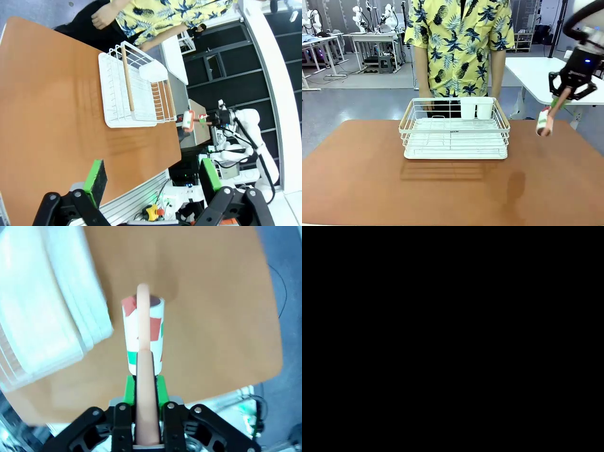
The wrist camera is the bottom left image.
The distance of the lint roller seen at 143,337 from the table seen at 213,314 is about 9.6 inches.
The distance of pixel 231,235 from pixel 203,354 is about 10.8 inches.
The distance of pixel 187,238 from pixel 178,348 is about 9.7 inches.
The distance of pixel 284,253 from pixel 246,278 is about 27.9 inches.
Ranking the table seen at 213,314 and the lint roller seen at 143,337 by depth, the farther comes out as the table.
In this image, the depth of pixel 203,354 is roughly 15.5 inches.
